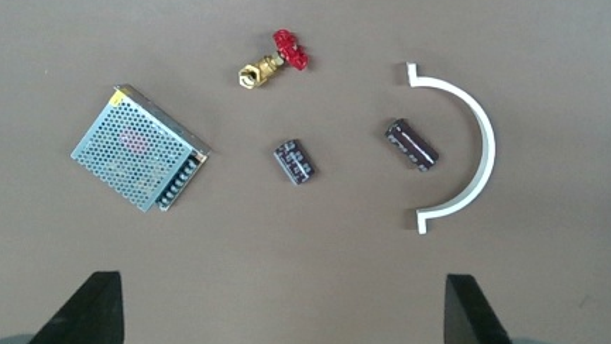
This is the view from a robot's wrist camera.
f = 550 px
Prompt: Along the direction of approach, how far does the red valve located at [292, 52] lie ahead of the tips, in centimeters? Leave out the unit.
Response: 43.8

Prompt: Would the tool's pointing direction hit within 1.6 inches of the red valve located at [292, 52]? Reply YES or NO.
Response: NO.

